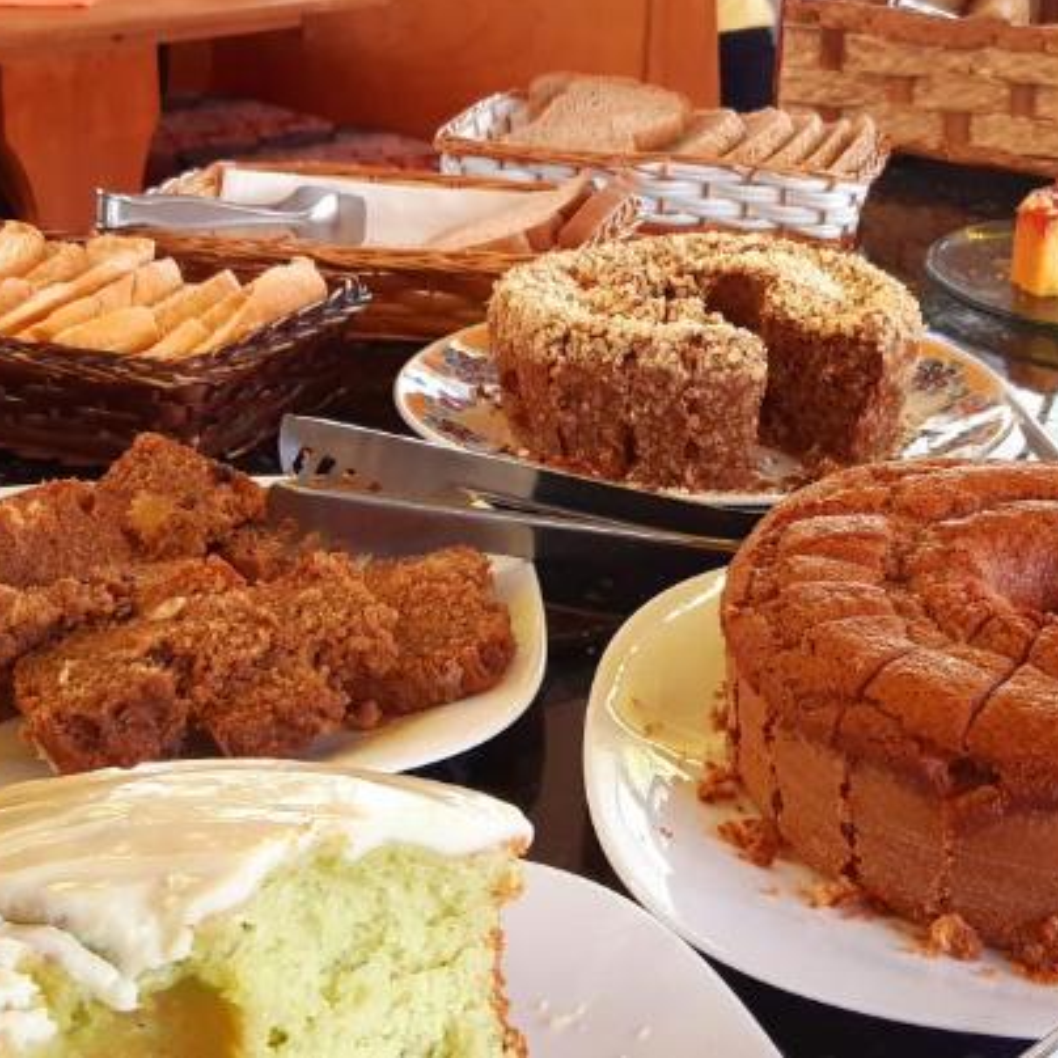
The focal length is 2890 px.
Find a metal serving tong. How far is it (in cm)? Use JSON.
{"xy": [485, 501], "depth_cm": 112.3}
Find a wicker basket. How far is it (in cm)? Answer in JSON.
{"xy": [40, 375], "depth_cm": 116.0}
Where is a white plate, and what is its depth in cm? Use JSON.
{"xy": [988, 991], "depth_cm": 84.4}
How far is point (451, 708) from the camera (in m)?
0.965
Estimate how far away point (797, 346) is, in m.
1.251
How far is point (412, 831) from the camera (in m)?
0.746
